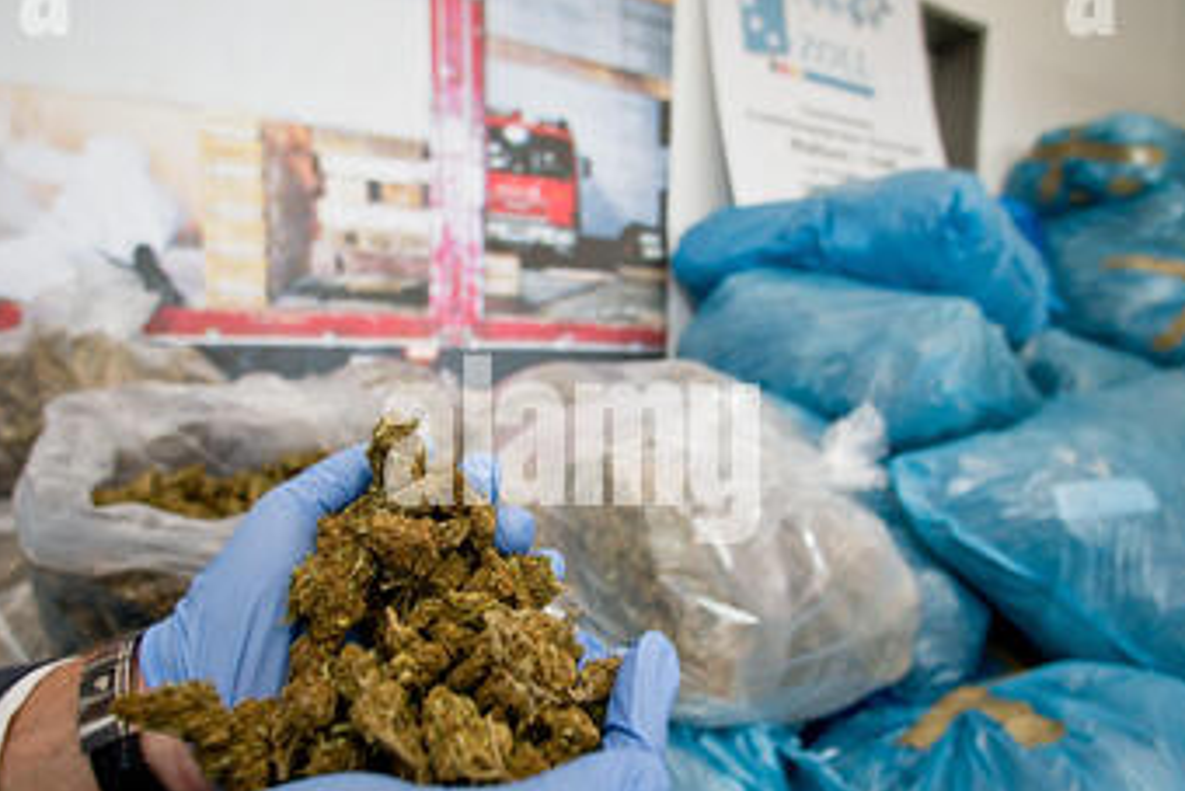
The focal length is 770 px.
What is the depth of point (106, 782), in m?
0.244
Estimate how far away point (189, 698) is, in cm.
22.7
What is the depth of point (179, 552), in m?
0.347
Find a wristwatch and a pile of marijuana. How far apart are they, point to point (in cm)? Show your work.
Wristwatch: at (123, 743), depth: about 24.5 cm
Pile of marijuana: at (409, 653), depth: about 24.5 cm
Difference in the image plane: about 9.5 cm
Depth difference = 24.5 - 24.5 = 0.0 cm
Straight-line distance = sqrt(difference in the image plane^2 + depth difference^2) = sqrt(9.5^2 + 0.0^2) = 9.5 cm
